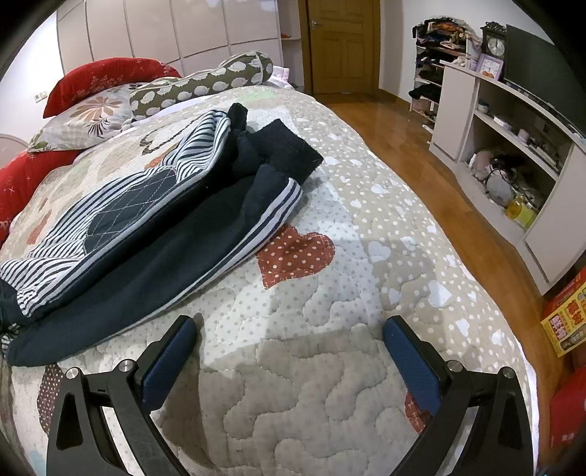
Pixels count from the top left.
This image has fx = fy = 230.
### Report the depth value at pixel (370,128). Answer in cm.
151.3

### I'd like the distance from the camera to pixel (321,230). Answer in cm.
13.8

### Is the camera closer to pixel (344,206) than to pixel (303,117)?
Yes.

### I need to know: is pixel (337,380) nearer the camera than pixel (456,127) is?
Yes.

